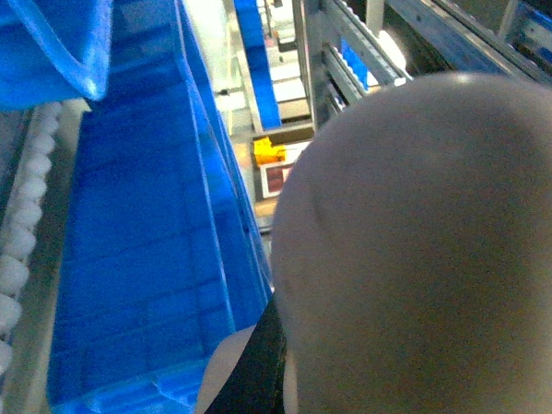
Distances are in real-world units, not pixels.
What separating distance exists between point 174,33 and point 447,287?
72.2cm

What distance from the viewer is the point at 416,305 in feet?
0.17

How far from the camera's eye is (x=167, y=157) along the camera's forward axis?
19.75 inches

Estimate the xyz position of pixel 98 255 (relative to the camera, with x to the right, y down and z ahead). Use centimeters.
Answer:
(-18.9, 5.2, 39.9)

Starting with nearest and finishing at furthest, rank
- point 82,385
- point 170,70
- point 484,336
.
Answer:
point 484,336, point 82,385, point 170,70

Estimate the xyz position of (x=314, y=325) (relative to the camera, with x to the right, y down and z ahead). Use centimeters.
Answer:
(0.7, 2.0, 6.3)

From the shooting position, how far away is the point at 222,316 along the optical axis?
0.35 metres

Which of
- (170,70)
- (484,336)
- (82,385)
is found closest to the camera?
(484,336)

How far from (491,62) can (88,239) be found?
48.0cm

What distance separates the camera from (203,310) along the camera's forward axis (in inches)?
13.93

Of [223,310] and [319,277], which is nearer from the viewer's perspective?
[319,277]

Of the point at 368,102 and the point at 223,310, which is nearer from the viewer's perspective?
the point at 368,102

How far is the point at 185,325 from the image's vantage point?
13.59 inches

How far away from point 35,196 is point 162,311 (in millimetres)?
176

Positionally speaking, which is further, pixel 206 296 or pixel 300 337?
pixel 206 296

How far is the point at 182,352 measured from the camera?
0.33 metres

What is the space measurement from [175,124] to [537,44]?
3.197 feet

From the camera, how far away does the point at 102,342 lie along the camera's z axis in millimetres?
340

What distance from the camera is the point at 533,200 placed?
0.163 feet

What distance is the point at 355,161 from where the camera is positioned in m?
0.06

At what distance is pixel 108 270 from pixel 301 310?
37.0 centimetres

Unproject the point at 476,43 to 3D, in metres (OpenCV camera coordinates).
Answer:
(0.227, -0.185, 0.410)

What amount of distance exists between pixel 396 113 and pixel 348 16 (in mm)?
936
